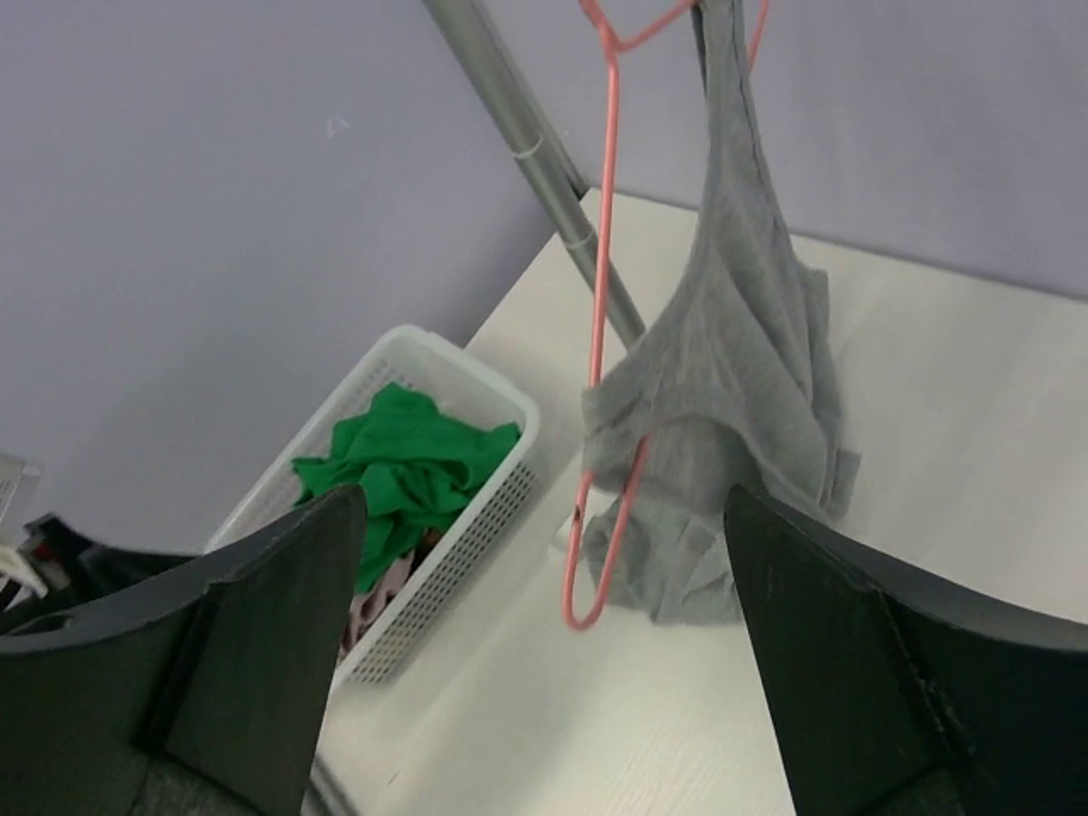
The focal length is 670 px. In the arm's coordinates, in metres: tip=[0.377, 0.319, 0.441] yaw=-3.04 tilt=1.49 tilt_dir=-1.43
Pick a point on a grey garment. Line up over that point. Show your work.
Grey garment: pixel (731, 390)
Where the gripper would land: (824, 755)
Gap right in the image ≈ 0.020 m, ignoring height (the point only appears left of the landing spot because of the viewpoint)
Gap up in the image ≈ 0.151 m
Image right, in the arm's axes = (cos(yaw), sin(yaw)) = (cos(-3.04), sin(-3.04)) = (-0.995, -0.101)
Image up, in the arm's axes = (-sin(yaw), cos(yaw)) = (0.101, -0.995)
Move = gap right · image right + gap up · image up = 0.020 · (-0.995, -0.101) + 0.151 · (0.101, -0.995) = (-0.005, -0.152) m
New position = tip + move = (0.377, 0.319) + (-0.005, -0.152) = (0.372, 0.167) m
Distance to move = √((-0.005)² + (-0.152)²) = 0.152 m
Already lined up (within 0.02 m)? 0.152 ≥ 0.02, so no
